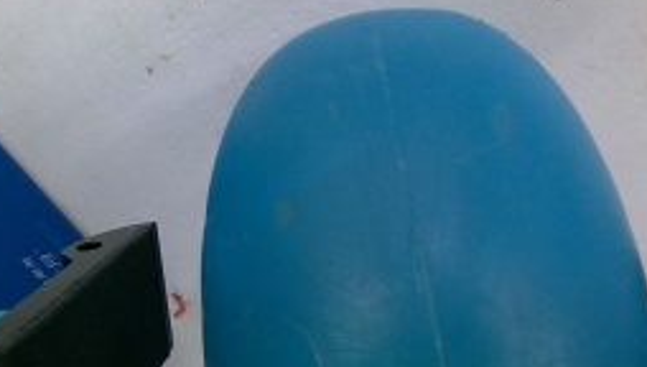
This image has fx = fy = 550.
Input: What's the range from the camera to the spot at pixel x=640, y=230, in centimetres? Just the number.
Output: 21.3
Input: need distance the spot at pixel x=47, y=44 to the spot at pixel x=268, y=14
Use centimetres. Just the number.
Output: 8.0
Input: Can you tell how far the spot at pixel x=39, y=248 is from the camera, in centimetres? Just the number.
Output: 20.2
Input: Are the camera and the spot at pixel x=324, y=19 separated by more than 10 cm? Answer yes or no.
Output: yes
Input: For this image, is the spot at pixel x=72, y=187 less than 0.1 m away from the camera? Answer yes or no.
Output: no
